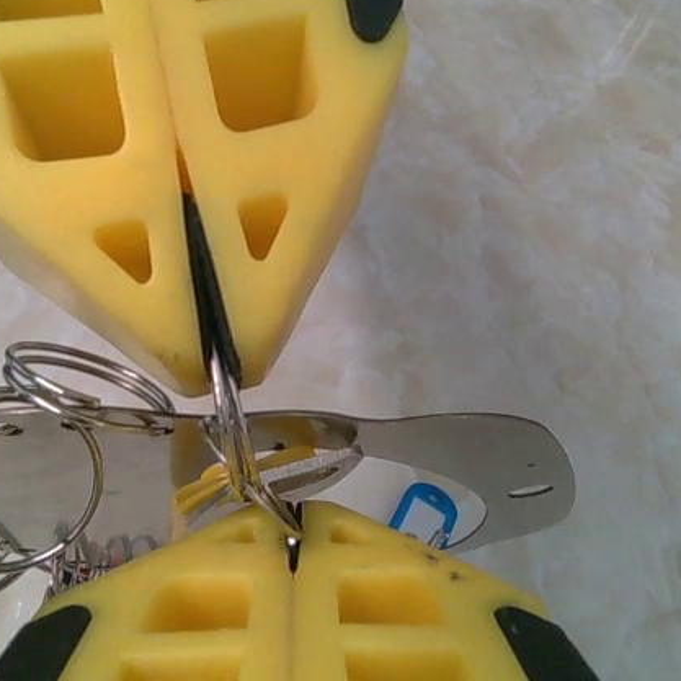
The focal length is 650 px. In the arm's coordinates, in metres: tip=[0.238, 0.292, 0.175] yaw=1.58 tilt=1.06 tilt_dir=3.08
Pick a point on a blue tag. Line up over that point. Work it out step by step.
Blue tag: pixel (423, 515)
Where the gripper would land: (234, 653)
Error right in the picture ≈ 0.074 m
Error up in the picture ≈ 0.049 m
Picture right, in the arm's axes = (cos(yaw), sin(yaw)) = (cos(1.58), sin(1.58)) = (-0.009, 1.000)
Picture up, in the arm's axes = (-sin(yaw), cos(yaw)) = (-1.000, -0.009)
Move = error right × picture right + error up × picture up = 0.074 × (-0.009, 1.000) + 0.049 × (-1.000, -0.009) = (-0.050, 0.074) m
Target = tip + move = (0.238, 0.292) + (-0.050, 0.074) = (0.188, 0.366) m
Length of the move = √((-0.050)² + 0.074²) = 0.089 m
Lined up before the move (within 0.02 m)? 0.089 ≥ 0.02, so no
